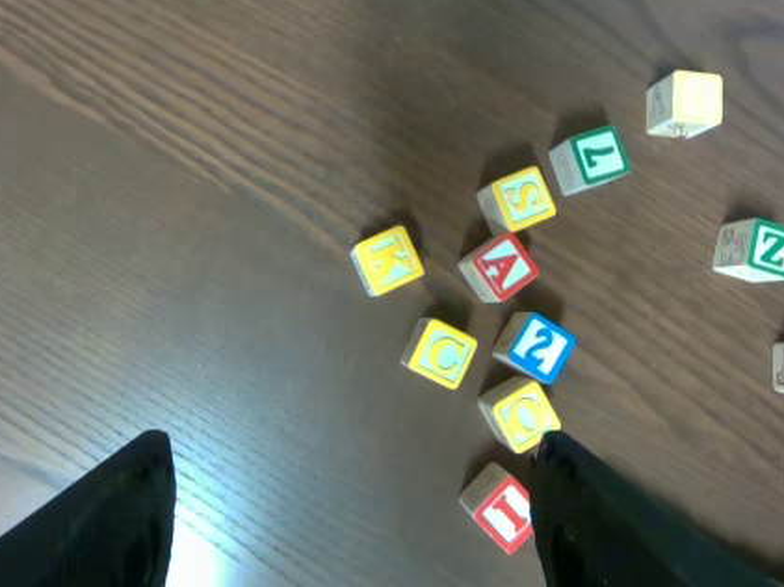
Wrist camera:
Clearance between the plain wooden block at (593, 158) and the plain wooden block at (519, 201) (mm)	20
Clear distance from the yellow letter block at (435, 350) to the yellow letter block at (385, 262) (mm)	23
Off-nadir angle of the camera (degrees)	9
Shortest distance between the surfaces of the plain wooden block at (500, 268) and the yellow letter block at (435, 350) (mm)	23
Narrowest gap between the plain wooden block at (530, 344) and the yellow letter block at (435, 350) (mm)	18
